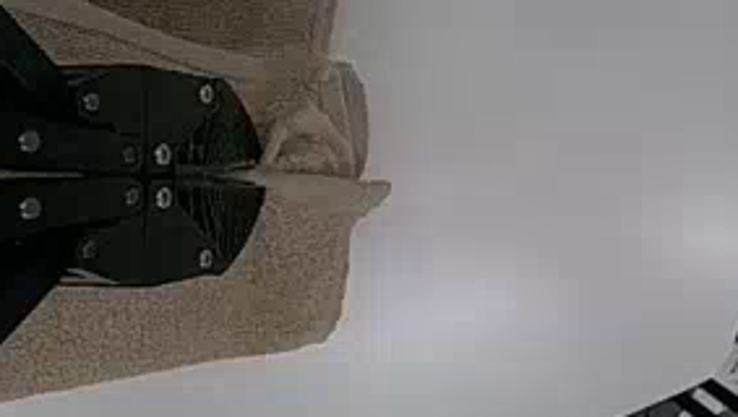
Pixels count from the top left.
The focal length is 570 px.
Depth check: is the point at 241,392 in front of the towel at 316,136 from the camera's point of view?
No.
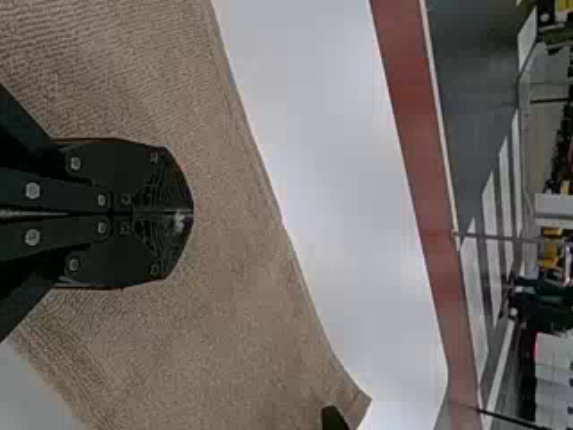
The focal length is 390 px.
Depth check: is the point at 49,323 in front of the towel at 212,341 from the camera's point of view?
Yes.
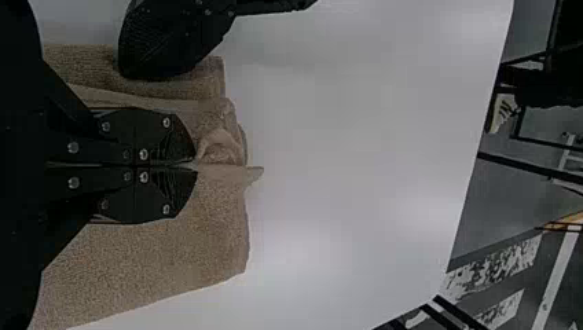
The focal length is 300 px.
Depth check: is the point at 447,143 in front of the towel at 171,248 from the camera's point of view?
No.
